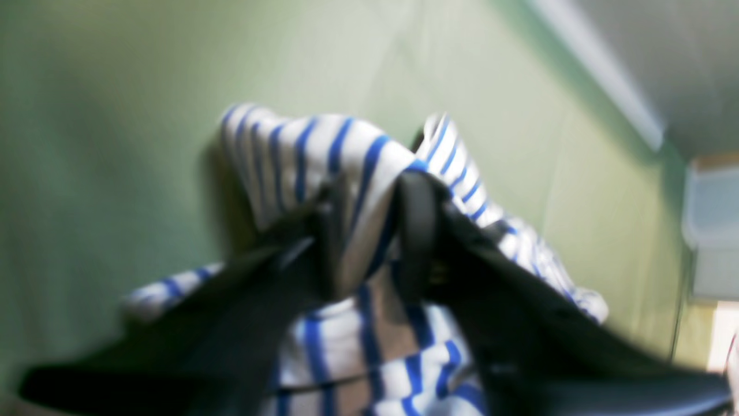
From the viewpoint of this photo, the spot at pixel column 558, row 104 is 41.4 cm away.
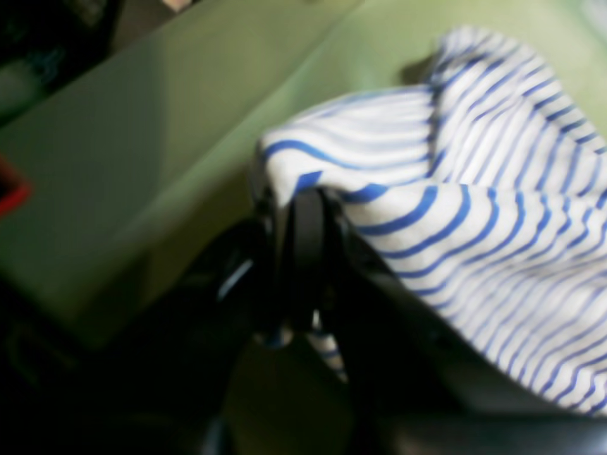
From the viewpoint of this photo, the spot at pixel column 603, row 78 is 44.9 cm away.
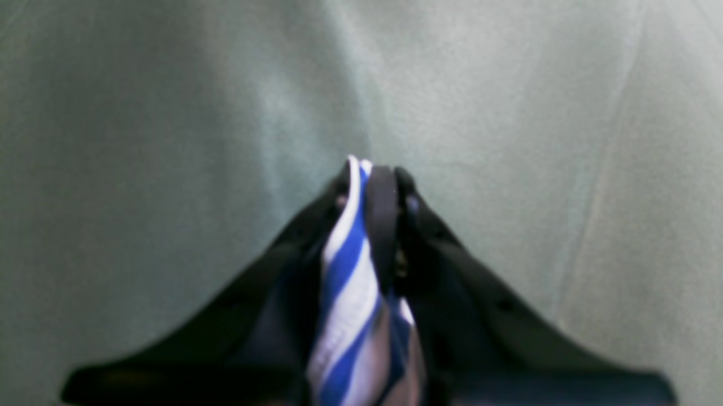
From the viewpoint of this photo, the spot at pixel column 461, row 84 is 13.7 cm away.
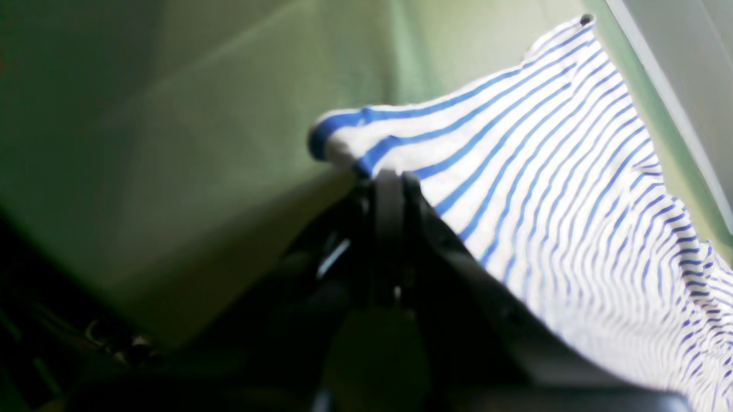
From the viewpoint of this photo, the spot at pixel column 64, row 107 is 18.2 cm away.
